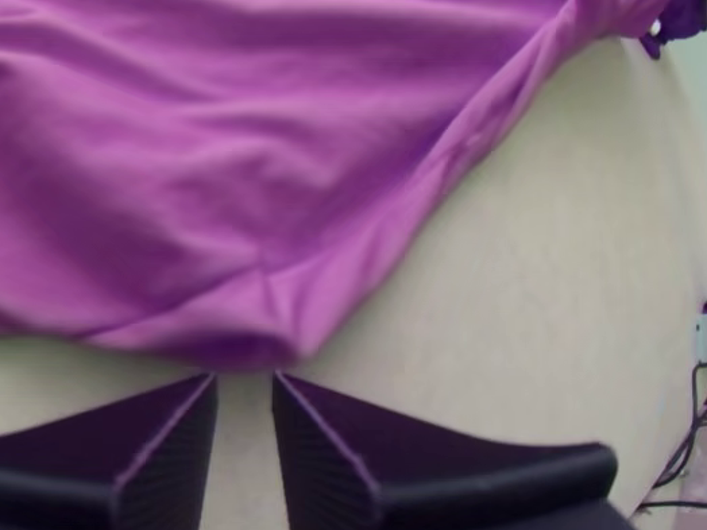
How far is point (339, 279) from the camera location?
16.3 centimetres

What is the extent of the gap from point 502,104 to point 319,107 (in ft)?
0.377

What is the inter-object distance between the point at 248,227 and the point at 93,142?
0.188ft

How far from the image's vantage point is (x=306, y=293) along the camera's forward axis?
6.15 inches

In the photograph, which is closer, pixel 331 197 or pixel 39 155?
pixel 39 155

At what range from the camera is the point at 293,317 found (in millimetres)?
148

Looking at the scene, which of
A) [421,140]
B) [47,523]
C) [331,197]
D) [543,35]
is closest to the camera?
[47,523]

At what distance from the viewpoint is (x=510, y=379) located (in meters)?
0.232

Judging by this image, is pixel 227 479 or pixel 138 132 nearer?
pixel 138 132

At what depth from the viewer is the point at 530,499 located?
0.145 feet

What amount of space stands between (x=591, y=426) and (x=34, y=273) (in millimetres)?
322

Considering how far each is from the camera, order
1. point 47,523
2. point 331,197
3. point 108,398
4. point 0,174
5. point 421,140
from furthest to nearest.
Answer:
point 421,140, point 331,197, point 108,398, point 0,174, point 47,523

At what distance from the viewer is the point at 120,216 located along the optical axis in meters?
0.122

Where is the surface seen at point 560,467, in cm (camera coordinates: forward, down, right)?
(4.5, 2.2, 2.4)

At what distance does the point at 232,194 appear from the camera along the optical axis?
14.6cm

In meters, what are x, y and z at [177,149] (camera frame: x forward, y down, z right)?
(0.137, -0.038, -0.055)

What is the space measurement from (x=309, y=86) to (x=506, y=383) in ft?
0.566

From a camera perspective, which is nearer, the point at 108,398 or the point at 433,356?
the point at 108,398

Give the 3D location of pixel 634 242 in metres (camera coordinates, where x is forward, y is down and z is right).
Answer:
(0.331, -0.018, 0.234)

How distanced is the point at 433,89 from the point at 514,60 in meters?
0.068

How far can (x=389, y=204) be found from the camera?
0.190 metres

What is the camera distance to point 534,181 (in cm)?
26.6

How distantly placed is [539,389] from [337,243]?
0.507 feet
